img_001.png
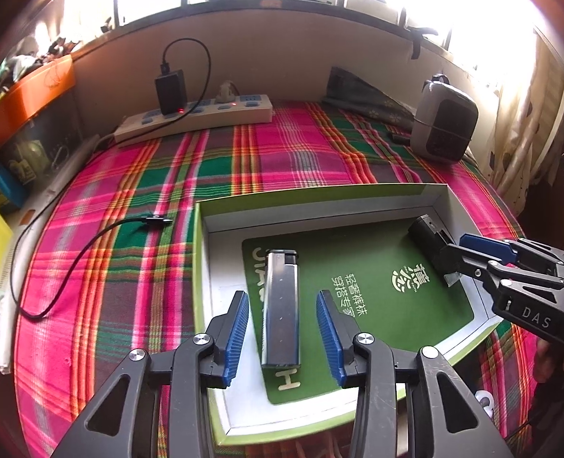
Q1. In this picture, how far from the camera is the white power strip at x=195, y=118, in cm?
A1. Approx. 27.4 cm

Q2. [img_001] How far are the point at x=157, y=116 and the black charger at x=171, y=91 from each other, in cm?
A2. Approx. 4.8 cm

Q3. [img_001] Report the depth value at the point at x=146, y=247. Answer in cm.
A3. Approx. 15.8 cm

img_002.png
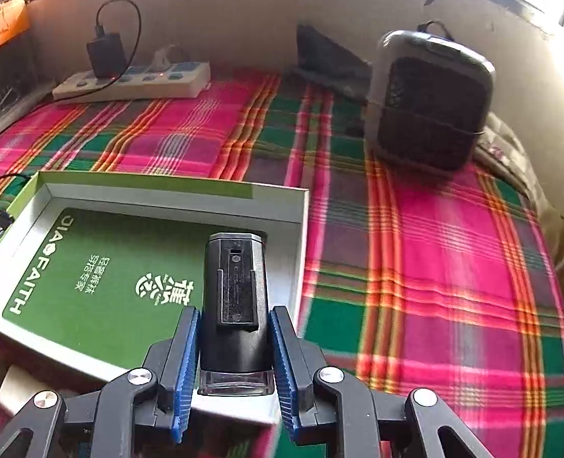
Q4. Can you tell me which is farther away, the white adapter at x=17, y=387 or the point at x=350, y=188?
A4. The point at x=350, y=188

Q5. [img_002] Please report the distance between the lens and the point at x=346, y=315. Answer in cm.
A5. Approx. 19.4 cm

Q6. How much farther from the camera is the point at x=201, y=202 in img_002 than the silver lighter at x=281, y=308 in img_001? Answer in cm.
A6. 10.1 cm

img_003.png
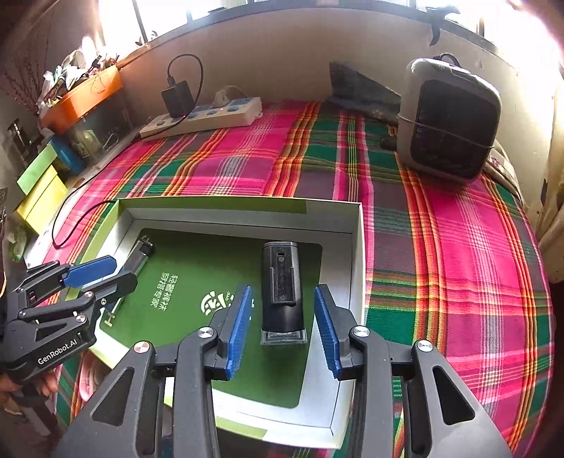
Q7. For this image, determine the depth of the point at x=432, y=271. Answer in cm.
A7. Approx. 13.9 cm

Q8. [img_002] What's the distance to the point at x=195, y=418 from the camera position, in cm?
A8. Approx. 14.5 cm

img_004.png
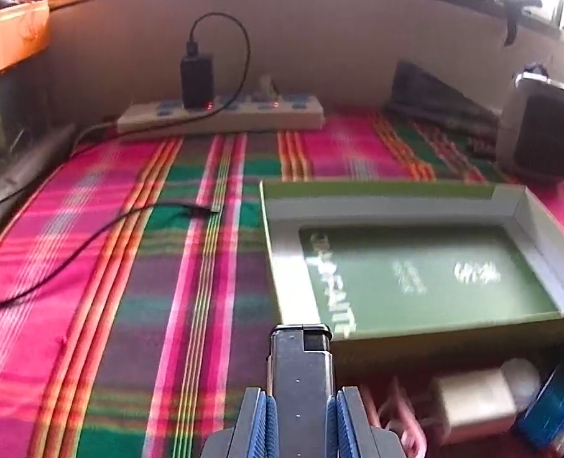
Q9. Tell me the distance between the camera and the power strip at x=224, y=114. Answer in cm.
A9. Approx. 44.7 cm

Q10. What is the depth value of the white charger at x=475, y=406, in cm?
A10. Approx. 15.1 cm

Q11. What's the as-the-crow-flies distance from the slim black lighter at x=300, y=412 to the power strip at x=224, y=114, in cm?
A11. Approx. 39.9 cm

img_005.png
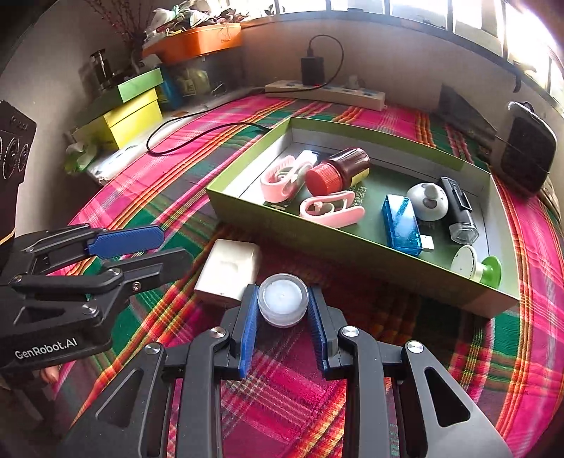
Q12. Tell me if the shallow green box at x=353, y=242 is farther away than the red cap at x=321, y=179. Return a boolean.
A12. False

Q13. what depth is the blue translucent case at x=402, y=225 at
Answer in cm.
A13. Approx. 13.6 cm

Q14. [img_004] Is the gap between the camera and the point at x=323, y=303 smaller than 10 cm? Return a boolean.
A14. False

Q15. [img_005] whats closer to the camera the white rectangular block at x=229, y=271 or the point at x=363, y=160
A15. The white rectangular block at x=229, y=271

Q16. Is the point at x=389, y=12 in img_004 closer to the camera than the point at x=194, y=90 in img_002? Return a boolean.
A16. False

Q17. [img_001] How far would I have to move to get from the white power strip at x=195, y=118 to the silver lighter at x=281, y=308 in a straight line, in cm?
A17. Approx. 28.4 cm

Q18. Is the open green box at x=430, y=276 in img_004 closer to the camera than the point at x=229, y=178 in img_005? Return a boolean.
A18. False

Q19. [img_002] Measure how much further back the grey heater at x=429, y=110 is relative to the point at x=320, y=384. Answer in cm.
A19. Approx. 16.9 cm

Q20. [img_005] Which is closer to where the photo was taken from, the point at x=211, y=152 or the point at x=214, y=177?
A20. The point at x=214, y=177

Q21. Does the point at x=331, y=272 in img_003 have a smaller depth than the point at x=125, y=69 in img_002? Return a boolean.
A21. True

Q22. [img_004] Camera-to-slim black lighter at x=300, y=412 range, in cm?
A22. Approx. 10.6 cm

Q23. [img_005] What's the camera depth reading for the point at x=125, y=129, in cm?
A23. Approx. 34.2 cm

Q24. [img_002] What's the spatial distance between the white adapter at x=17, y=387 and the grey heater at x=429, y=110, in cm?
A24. Approx. 37.2 cm

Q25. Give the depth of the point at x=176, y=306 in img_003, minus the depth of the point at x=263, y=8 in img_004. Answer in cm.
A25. -32.9 cm

